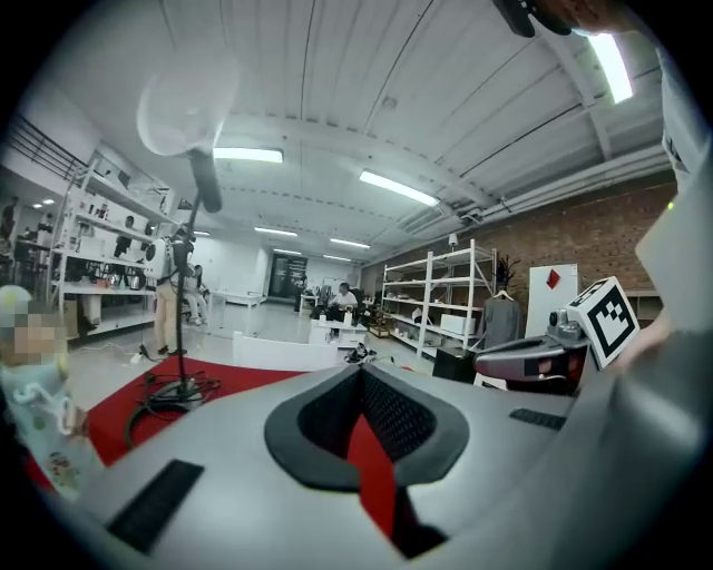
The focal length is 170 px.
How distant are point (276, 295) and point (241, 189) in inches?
121.83

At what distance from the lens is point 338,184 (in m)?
2.71

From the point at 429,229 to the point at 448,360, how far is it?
8.833 ft

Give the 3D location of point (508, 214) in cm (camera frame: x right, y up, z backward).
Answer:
(229.3, 103.3, -195.1)

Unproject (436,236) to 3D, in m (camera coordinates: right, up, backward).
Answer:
(1.849, 1.077, -3.707)

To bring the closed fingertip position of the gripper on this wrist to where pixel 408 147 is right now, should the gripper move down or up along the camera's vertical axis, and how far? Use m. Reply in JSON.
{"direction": "up", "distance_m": 1.734}

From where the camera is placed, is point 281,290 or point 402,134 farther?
point 281,290

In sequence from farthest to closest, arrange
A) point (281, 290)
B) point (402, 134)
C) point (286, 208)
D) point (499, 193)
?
point (281, 290)
point (286, 208)
point (499, 193)
point (402, 134)

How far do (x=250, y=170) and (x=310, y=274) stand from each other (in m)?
3.28

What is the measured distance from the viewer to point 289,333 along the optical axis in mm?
3360

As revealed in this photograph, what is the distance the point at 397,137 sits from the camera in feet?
5.24

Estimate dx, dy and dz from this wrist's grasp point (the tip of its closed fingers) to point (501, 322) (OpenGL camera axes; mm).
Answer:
(1752, -444, -1551)

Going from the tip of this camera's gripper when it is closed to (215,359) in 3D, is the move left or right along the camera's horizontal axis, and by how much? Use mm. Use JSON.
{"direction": "left", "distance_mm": 1809}

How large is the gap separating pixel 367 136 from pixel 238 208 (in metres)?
3.91

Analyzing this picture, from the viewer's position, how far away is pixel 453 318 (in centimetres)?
233.2

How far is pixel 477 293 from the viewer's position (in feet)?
8.32

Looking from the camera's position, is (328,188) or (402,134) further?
(328,188)

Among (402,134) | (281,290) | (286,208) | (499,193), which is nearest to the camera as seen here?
(402,134)

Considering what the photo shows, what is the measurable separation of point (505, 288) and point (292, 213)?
4.62m

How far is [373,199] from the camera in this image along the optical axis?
3.11 metres

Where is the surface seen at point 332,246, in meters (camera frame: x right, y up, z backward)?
(-0.807, 1.115, -5.194)

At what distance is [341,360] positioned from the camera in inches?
88.87

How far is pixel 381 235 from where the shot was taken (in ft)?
15.53

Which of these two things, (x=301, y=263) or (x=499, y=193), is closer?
(x=499, y=193)

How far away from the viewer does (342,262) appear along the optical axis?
17.505 ft

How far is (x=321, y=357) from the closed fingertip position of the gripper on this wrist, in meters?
0.51

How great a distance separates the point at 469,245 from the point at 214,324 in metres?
5.36
